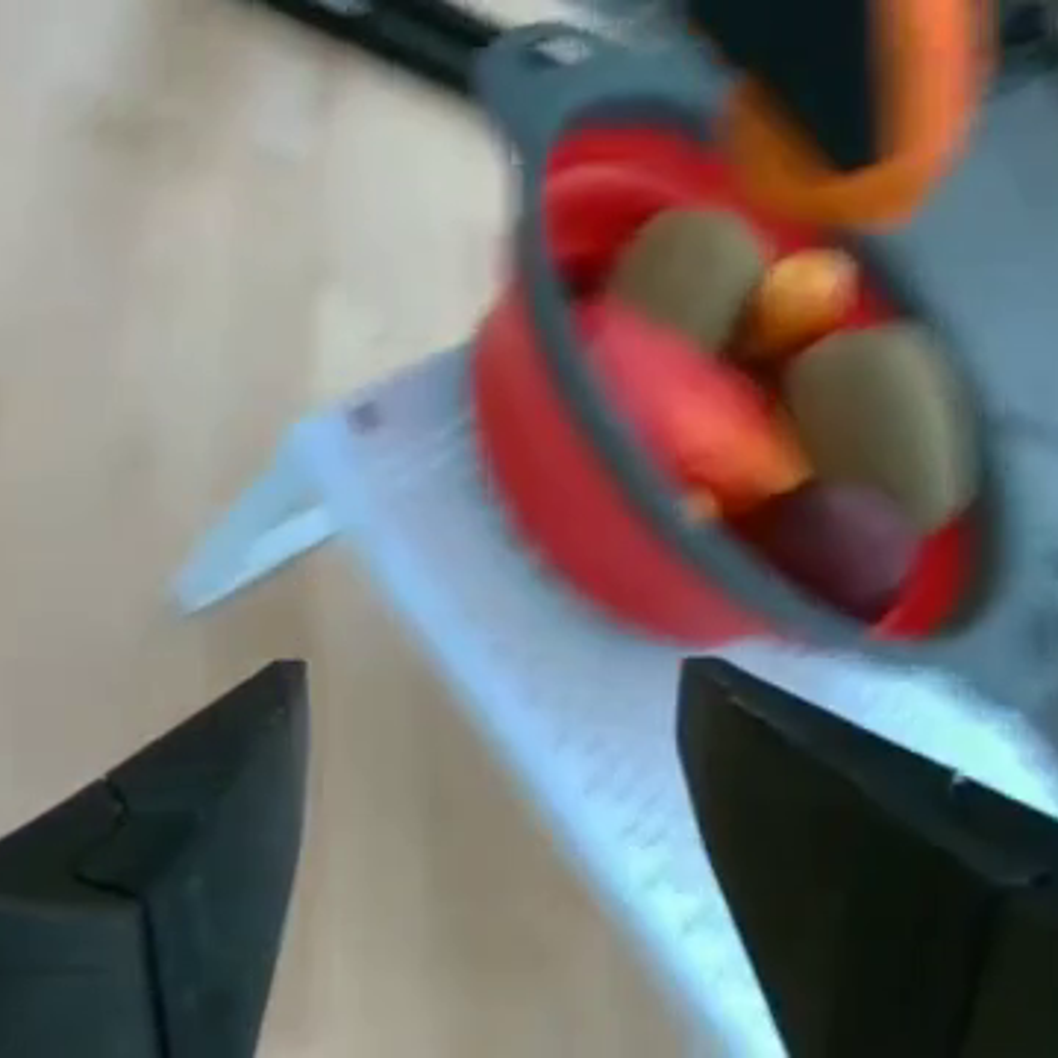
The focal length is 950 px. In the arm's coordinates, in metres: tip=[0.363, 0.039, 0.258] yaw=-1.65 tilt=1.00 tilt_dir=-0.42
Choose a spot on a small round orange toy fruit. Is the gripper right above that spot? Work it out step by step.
Small round orange toy fruit: pixel (800, 304)
Spot straight below the gripper: (51, 966)
Gap right in the picture: about 0.157 m
Gap up in the picture: about 0.182 m
Picture right, in the arm's axes = (cos(yaw), sin(yaw)) = (cos(-1.65), sin(-1.65)) = (-0.079, -0.997)
Picture up, in the arm's axes = (-sin(yaw), cos(yaw)) = (0.997, -0.079)
Move = gap right * picture right + gap up * picture up = 0.157 * (-0.079, -0.997) + 0.182 * (0.997, -0.079) = (0.169, -0.171) m
Goal = tip + move = (0.363, 0.039) + (0.169, -0.171) = (0.532, -0.132) m
Distance to move = sqrt(0.169^2 + (-0.171)^2) = 0.240 m
Lined up (within 0.02 m)? 0.240 >= 0.02, so no
